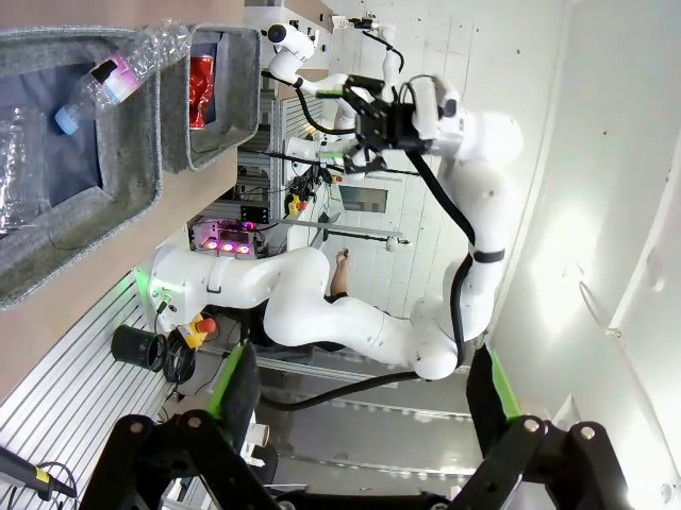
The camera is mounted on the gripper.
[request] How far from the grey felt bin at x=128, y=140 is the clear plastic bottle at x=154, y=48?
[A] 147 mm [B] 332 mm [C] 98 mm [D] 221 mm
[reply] A
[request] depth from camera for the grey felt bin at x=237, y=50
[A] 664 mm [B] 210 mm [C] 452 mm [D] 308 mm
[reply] A
